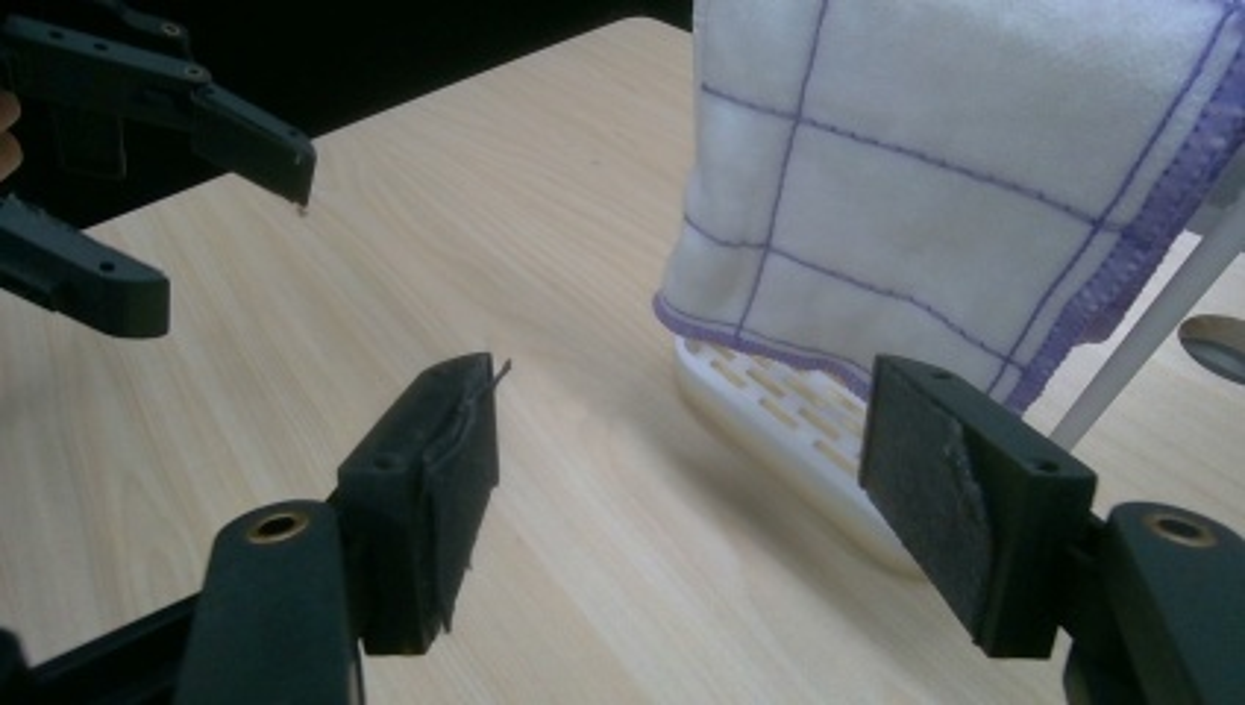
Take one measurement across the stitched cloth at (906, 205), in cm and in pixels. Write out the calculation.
Real size ≈ 13.0 cm
Edge pixels: (685, 205), (1196, 205)
Size in pixels = 1196 − 685 = 511 px
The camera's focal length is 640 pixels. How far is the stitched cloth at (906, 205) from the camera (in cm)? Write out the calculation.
Distance = focal length × real size / size in pixels = 640 × 13.0 / 511 = 16.3 cm
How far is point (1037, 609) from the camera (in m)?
0.071
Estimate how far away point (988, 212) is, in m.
0.161
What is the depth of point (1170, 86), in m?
0.124
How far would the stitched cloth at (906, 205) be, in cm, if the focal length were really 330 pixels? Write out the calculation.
Distance = focal length × real size / size in pixels = 330 × 13.0 / 511 = 8.4 cm
